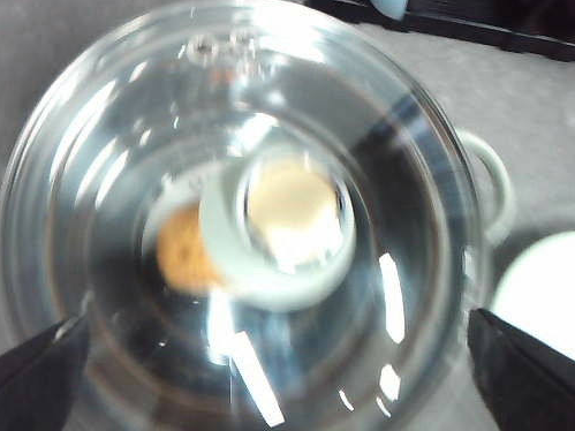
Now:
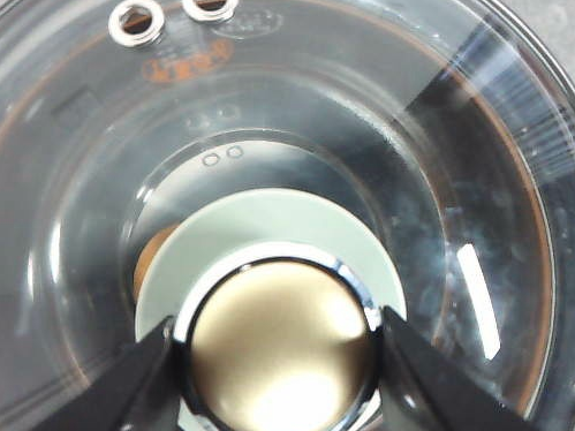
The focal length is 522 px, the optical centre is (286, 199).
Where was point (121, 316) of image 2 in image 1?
[133, 283]
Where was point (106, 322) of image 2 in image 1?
[122, 284]
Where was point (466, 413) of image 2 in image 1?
on the gripper
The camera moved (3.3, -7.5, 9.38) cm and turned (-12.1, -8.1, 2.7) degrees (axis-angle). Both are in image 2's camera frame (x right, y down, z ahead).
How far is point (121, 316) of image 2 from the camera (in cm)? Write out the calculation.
Match in image 1: (133, 283)
Lens distortion: small
Corrected for the turn = (133, 283) rotated by (12.1, 8.1, -2.7) degrees = (213, 176)
Disparity in y = 176 - 316 = -140 px
Pixels from centre = 176 - 199 = -23 px
Depth = (focal length * move down - pixels from centre * move ahead) / disparity = (522 * (-7.5) - (-23) * 9.38) / (-140) = (-3915 - (-215.74)) / (-140) = -3699.26 / (-140) = 26.4 cm
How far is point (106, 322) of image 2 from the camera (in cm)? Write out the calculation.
Match in image 1: (122, 284)
Lens distortion: small
Corrected for the turn = (122, 284) rotated by (12.1, 8.1, -2.7) degrees = (203, 177)
Disparity in y = 177 - 322 = -145 px
Pixels from centre = 177 - 199 = -22 px
Depth = (focal length * move down - pixels from centre * move ahead) / disparity = (522 * (-7.5) - (-22) * 9.38) / (-145) = (-3915 - (-206.36)) / (-145) = -3708.64 / (-145) = 25.6 cm
